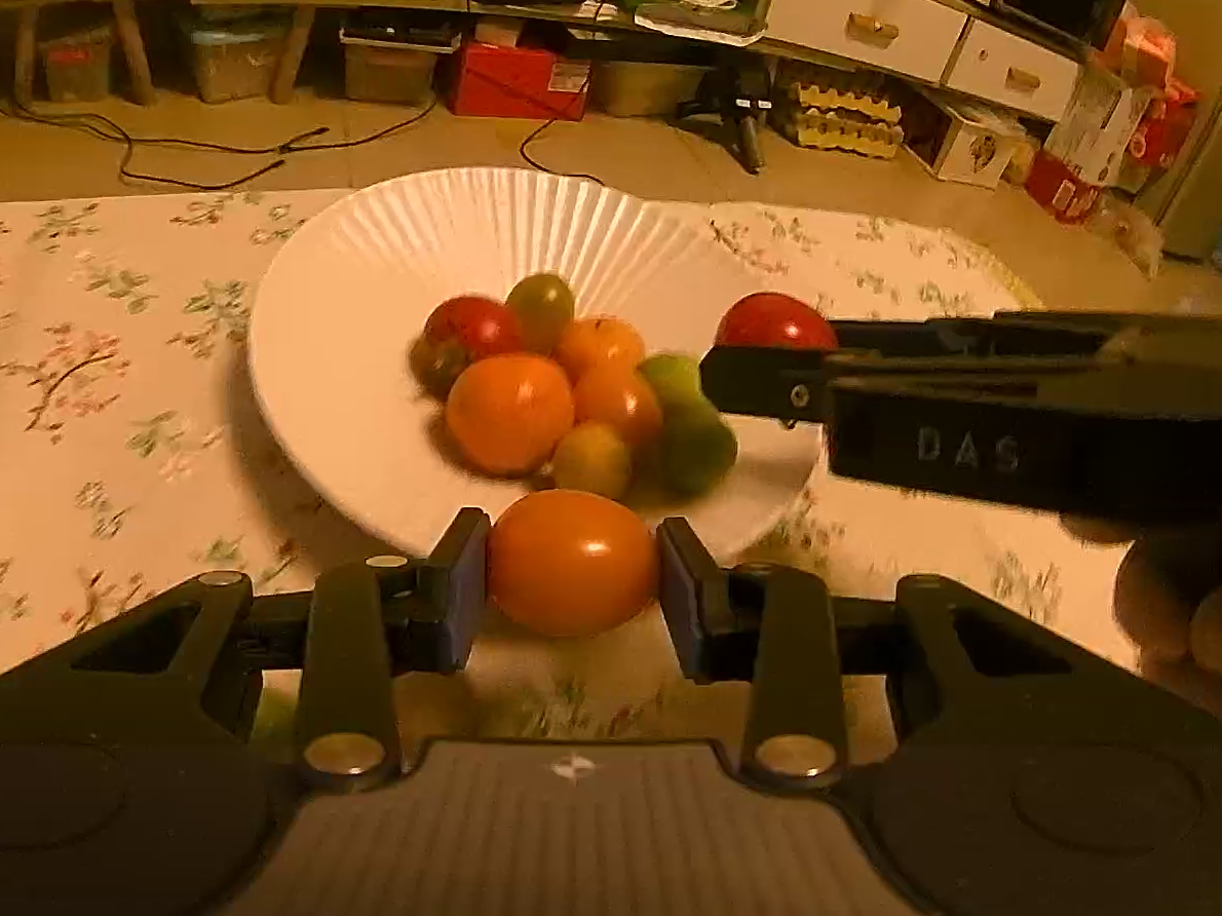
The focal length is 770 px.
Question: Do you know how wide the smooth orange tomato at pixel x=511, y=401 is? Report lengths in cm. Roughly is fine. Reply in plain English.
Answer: Side to side, the width of the smooth orange tomato at pixel x=511, y=401 is about 4 cm.

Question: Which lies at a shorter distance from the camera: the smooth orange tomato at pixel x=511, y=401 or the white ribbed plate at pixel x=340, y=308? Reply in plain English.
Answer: In the comparison between the smooth orange tomato at pixel x=511, y=401 and the white ribbed plate at pixel x=340, y=308, the closer to the camera is the smooth orange tomato.

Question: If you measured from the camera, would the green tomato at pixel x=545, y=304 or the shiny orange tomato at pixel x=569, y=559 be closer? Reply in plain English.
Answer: For the green tomato at pixel x=545, y=304 versus the shiny orange tomato at pixel x=569, y=559, closer to the camera is the shiny orange tomato.

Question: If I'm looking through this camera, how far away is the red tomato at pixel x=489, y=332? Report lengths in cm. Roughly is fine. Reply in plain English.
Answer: From the lens, the red tomato at pixel x=489, y=332 is about 27 cm away.

